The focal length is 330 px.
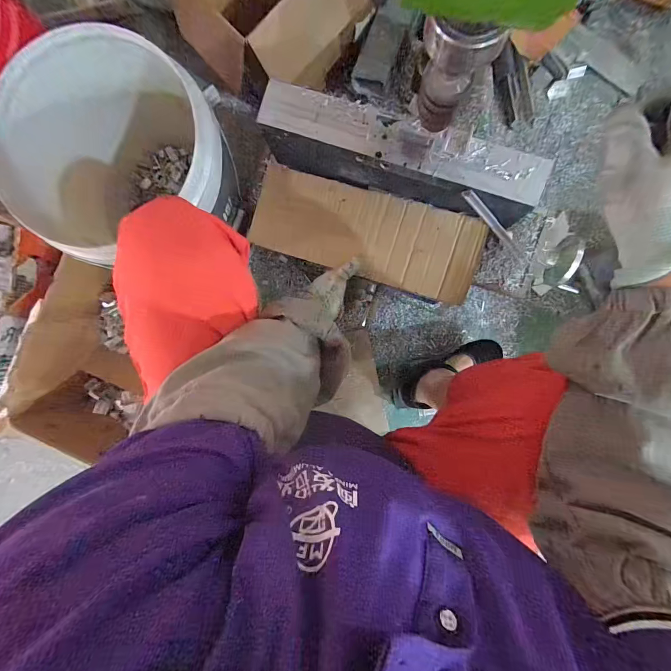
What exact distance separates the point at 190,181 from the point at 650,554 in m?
0.581

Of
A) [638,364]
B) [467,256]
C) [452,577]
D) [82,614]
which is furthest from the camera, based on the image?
[467,256]

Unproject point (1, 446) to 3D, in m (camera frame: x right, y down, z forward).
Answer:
(-0.885, 0.294, 0.879)

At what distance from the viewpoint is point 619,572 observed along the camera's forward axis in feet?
0.710

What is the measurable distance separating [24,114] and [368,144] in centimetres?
50.6

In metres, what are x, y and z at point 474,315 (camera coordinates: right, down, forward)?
(0.322, -0.045, 0.767)

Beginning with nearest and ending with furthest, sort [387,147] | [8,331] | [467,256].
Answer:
[387,147] → [467,256] → [8,331]

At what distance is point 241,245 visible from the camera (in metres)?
0.411

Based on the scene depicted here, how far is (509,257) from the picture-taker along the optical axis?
591 millimetres

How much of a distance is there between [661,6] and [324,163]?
86.4cm

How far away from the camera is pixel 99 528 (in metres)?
0.123

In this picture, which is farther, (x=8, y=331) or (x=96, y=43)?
(x=8, y=331)

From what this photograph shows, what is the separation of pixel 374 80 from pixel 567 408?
0.736m

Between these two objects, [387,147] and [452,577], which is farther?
[387,147]

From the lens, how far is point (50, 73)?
487 mm

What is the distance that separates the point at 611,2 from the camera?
2.262ft

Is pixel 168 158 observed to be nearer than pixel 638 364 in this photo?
No

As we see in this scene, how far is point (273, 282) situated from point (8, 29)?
579mm

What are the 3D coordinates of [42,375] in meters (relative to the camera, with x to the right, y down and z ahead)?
(-0.613, 0.083, 0.694)

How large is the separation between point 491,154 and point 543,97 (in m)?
0.469

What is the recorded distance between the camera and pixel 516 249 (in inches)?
23.14

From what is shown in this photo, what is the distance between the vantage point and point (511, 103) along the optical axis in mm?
722

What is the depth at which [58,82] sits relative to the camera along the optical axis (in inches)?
19.77
